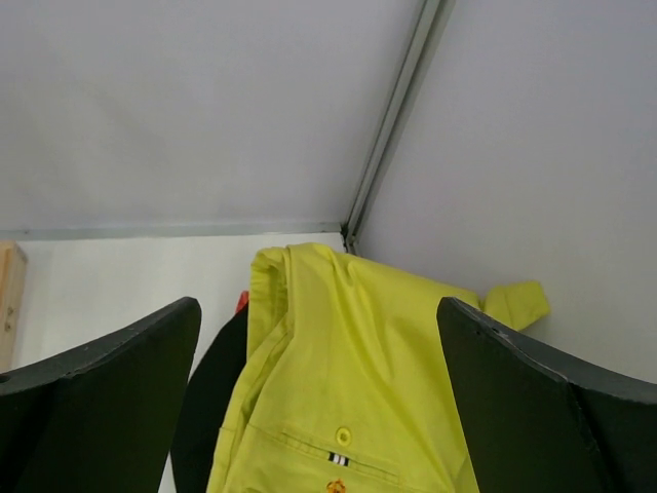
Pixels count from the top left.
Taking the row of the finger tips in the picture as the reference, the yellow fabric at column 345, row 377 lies below it.
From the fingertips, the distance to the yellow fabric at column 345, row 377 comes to 255 mm.
